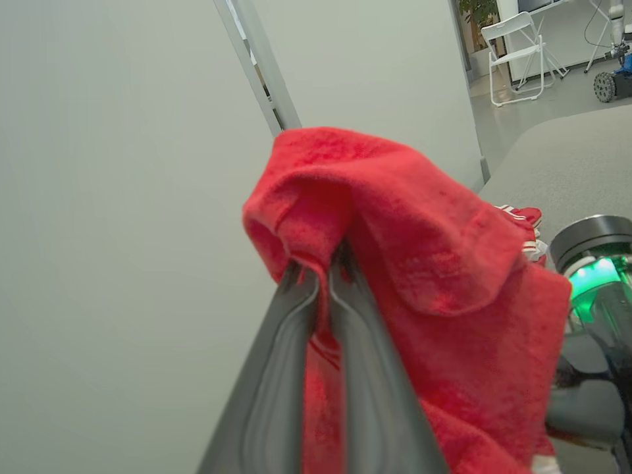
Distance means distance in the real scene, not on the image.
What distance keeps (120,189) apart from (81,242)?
94 millimetres

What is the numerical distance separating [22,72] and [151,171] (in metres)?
0.199

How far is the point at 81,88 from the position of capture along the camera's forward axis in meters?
0.428

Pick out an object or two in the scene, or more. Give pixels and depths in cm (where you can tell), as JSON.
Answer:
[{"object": "white folding chair", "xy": [516, 52], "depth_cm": 301.5}, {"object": "red fabric", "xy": [419, 263]}]

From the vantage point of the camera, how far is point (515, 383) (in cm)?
10.7

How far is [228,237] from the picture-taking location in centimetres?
60.4

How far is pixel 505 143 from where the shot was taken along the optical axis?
90.71 inches

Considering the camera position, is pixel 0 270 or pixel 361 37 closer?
pixel 0 270

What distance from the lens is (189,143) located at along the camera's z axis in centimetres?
54.5

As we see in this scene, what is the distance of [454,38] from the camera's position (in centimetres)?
120.9

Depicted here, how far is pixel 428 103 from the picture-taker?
43.05 inches

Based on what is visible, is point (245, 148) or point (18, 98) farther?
point (245, 148)

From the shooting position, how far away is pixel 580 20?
111.48 inches

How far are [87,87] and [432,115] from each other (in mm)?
1022

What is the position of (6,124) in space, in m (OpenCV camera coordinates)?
(-0.389, -0.142, 0.375)

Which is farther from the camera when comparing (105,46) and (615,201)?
(615,201)

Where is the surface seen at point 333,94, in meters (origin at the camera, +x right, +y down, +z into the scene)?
(0.043, -0.353, 0.778)

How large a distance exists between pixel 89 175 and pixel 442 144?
3.620 feet
